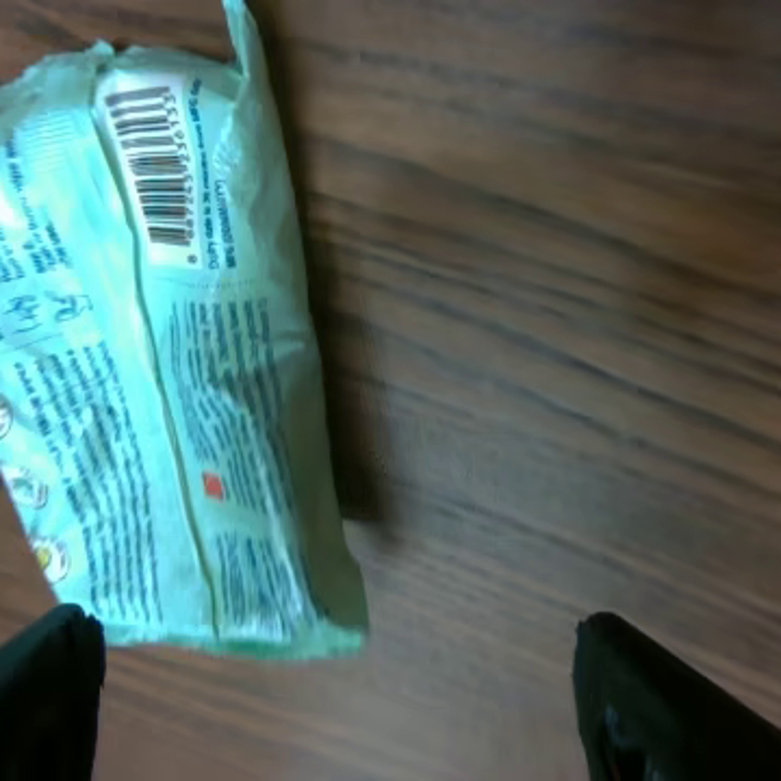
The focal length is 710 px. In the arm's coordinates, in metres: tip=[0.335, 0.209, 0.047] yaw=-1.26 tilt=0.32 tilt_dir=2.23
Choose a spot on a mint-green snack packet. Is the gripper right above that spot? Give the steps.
Mint-green snack packet: pixel (87, 202)
Spot straight below the gripper: (437, 428)
Offset right in the picture ~ -0.057 m
Offset up in the picture ~ 0.046 m
Picture right, in the arm's axes = (cos(yaw), sin(yaw)) = (cos(-1.26), sin(-1.26)) = (0.306, -0.952)
Picture up, in the arm's axes = (-sin(yaw), cos(yaw)) = (0.952, 0.306)
Move = offset right * picture right + offset up * picture up = -0.057 * (0.306, -0.952) + 0.046 * (0.952, 0.306) = (0.026, 0.068) m
Goal = tip + move = (0.335, 0.209) + (0.026, 0.068) = (0.361, 0.277) m
Length of the move = sqrt(0.026**2 + 0.068**2) = 0.073 m
Lined up (within 0.02 m)? 0.073 >= 0.02, so no
